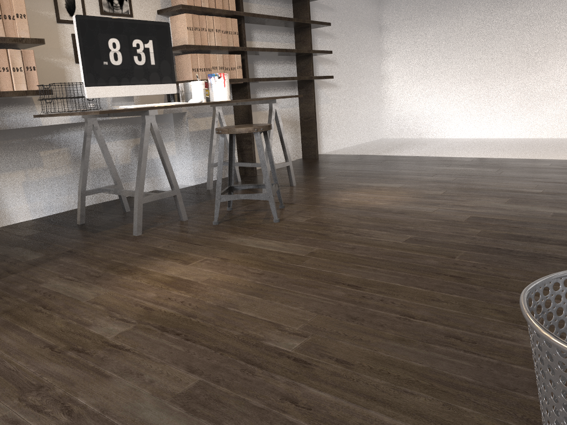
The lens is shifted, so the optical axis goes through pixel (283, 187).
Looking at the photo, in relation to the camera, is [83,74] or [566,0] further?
[566,0]

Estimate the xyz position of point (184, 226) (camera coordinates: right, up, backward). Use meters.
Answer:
(-0.55, -0.22, -2.71)

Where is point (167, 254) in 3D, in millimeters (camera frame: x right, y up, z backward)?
(-528, -307, -2230)

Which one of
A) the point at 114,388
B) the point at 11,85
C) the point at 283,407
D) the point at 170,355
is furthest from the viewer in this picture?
the point at 11,85

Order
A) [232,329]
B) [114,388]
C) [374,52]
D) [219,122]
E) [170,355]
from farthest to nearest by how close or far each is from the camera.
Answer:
[374,52]
[219,122]
[232,329]
[170,355]
[114,388]

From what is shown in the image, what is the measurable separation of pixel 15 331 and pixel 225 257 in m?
0.85

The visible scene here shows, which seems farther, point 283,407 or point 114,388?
point 114,388

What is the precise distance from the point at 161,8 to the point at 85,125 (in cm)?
121

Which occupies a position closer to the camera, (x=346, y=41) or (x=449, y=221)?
(x=449, y=221)

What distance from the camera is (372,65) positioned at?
6.22 m

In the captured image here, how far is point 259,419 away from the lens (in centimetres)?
105

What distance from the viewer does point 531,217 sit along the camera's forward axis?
240 cm

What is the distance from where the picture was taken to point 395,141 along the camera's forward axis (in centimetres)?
605

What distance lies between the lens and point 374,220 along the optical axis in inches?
100

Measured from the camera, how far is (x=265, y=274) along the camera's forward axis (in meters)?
1.90

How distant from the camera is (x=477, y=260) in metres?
1.87

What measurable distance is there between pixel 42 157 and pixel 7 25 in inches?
35.7

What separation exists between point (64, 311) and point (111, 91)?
153 centimetres

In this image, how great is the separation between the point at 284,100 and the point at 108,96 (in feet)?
7.56

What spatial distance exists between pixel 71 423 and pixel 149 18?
10.0ft

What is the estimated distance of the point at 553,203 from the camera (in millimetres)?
2629

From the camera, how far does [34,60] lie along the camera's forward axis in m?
2.69

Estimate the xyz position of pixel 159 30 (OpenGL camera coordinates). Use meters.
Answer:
(-0.78, 0.98, -3.06)
